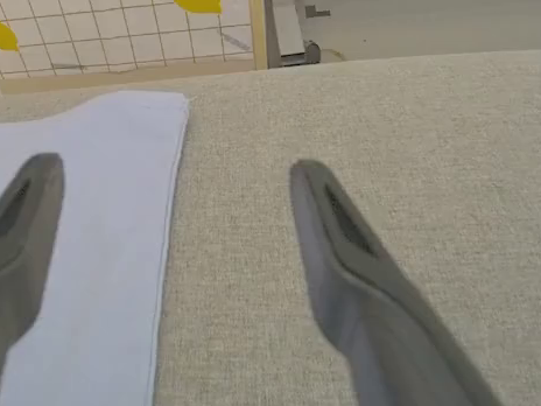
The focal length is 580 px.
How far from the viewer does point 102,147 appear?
32.7 centimetres

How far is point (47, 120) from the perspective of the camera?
34.7 centimetres

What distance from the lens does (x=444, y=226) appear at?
0.29 m

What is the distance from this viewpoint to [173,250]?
28.0cm

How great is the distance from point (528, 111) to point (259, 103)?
150 millimetres

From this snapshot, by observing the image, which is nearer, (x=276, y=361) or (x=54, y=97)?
(x=276, y=361)

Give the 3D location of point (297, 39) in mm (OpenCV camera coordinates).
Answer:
(43, -249, 877)

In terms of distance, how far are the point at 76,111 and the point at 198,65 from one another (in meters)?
0.51

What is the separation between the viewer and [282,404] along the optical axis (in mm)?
234

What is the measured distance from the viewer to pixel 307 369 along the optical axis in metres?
0.24

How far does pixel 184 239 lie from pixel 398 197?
0.11 m

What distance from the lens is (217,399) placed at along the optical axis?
23.4cm

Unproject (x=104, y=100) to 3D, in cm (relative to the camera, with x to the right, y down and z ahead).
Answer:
(-10.7, -6.5, 36.0)

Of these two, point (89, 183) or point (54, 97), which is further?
point (54, 97)

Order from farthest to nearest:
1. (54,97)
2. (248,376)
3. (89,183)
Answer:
(54,97)
(89,183)
(248,376)

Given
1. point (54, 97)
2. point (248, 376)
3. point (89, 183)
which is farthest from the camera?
point (54, 97)

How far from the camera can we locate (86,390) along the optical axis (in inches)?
9.20

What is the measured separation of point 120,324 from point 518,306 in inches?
6.49

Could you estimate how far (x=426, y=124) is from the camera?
1.128 ft

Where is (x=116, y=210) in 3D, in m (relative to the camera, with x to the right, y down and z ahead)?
(-0.080, 0.005, 0.296)

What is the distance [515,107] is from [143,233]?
224mm

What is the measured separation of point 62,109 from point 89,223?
112 mm
